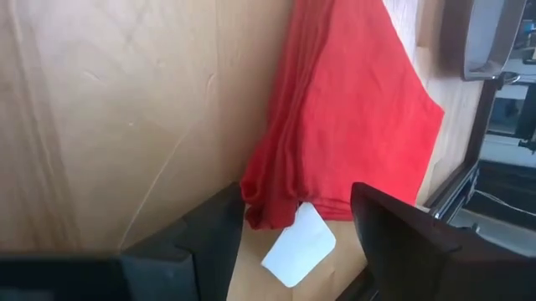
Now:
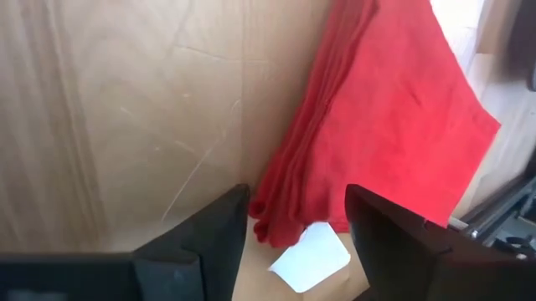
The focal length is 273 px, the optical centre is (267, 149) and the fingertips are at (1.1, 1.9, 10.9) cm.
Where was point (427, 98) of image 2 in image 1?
[385, 83]
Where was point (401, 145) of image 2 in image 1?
[368, 128]
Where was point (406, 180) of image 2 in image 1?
[376, 163]
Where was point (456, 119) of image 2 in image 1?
[410, 105]
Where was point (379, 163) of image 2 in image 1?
[353, 145]
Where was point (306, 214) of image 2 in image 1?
[303, 188]
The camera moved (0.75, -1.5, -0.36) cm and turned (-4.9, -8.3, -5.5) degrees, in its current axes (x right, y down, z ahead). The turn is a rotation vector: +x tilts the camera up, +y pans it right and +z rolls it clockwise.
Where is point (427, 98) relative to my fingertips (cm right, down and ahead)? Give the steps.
Match in image 1: (385, 83)
Lens distortion: small
Corrected for the turn = (385, 83) rotated by (4.9, 8.3, 5.5) degrees = (447, 66)
Parallax in y = 66 - 98 = -32 px
Pixels from centre = 66 - 149 = -83 px
Depth = (focal length · move down - pixels from centre · move ahead) / parallax = (273 · (-1.5) - (-83) · (-0.36)) / (-32) = (-409.5 - 29.88) / (-32) = -439.38 / (-32) = 13.7 cm
Right of the camera = (x - centre x) · depth / focal length = (427 - 267) · 13.7 / 273 = 8.0 cm
Down from the camera = (y - centre y) · depth / focal length = (98 - 149) · 13.7 / 273 = -2.6 cm
Offset = (right, down, depth) - fingertips = (8.0, -2.6, 13.7) - (1.1, 1.9, 10.9) = (6.9, -4.5, 2.8) cm
Between the fingers? no
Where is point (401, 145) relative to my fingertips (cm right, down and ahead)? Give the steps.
Match in image 1: (368, 128)
Lens distortion: small
Corrected for the turn = (368, 128) rotated by (4.9, 8.3, 5.5) degrees = (420, 115)
Parallax in y = 115 - 145 = -30 px
Pixels from centre = 115 - 149 = -34 px
Depth = (focal length · move down - pixels from centre · move ahead) / parallax = (273 · (-1.5) - (-34) · (-0.36)) / (-30) = (-409.5 - 12.24) / (-30) = -421.74 / (-30) = 14.1 cm
Right of the camera = (x - centre x) · depth / focal length = (401 - 267) · 14.1 / 273 = 6.9 cm
Down from the camera = (y - centre y) · depth / focal length = (145 - 149) · 14.1 / 273 = -0.2 cm
Offset = (right, down, depth) - fingertips = (6.9, -0.2, 14.1) - (1.1, 1.9, 10.9) = (5.8, -2.1, 3.2) cm
Between the fingers? no
